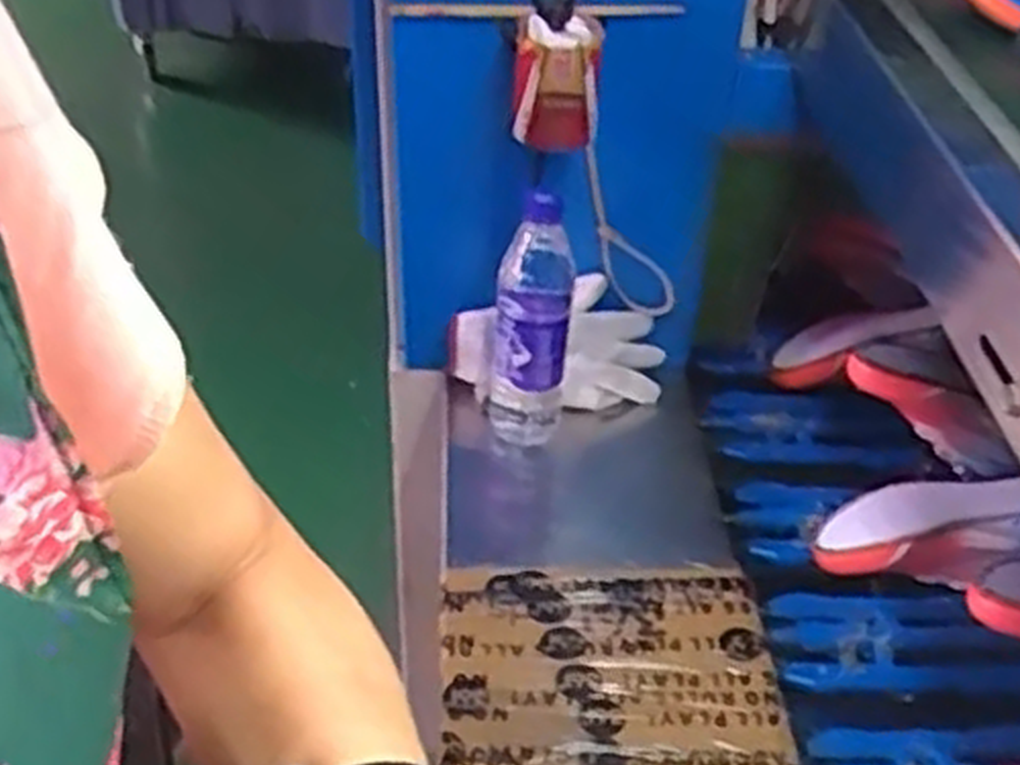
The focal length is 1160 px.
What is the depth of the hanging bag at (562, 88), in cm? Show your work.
Edges: (578, 6), (564, 153)
Physical size: about 11.4 cm
Size in the image = sqrt((578 - 564)^2 + (153 - 6)^2) = 148 px
Distance = focal length * physical size / size in the image = 1160 * 11.4 / 148 = 89.4 cm
